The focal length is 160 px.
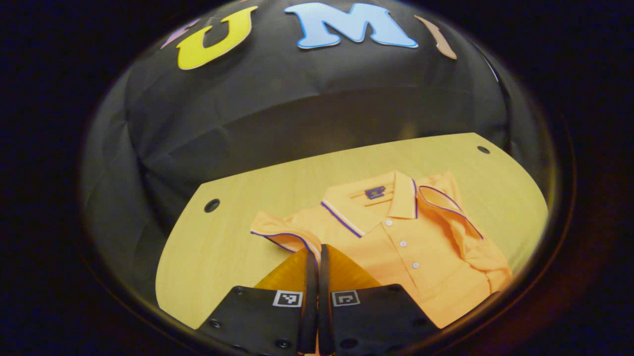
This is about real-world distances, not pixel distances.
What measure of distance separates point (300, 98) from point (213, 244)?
1.488 ft

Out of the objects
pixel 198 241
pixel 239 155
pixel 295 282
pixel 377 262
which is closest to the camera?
pixel 295 282

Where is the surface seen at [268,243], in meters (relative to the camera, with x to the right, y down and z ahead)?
(-0.080, 0.115, 0.235)

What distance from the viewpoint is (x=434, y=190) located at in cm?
19.3

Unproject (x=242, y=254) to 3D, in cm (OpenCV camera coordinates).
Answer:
(-12.4, 13.9, 21.7)

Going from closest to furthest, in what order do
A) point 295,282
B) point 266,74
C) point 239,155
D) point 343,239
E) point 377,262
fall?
1. point 295,282
2. point 377,262
3. point 343,239
4. point 266,74
5. point 239,155

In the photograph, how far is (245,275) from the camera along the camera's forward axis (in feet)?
0.586

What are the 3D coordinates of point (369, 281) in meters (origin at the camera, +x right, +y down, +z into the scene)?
(0.032, 0.070, 0.076)

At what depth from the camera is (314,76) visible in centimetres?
33.8

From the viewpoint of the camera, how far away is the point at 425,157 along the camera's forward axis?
1.113 feet

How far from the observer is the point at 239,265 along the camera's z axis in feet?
0.645

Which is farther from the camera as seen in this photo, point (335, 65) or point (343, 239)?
point (335, 65)

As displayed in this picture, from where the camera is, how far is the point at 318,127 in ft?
1.430

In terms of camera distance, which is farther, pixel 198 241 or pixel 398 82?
pixel 398 82

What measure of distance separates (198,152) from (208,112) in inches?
6.67

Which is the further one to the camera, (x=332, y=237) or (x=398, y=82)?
(x=398, y=82)

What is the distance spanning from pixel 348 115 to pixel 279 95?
20.7cm

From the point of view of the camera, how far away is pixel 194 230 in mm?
281

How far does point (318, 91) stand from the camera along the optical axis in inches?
14.41

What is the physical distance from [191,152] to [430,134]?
87.0 centimetres

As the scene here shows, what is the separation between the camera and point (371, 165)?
0.360m

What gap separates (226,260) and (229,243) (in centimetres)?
4.3

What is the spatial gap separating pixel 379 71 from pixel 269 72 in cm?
30.9
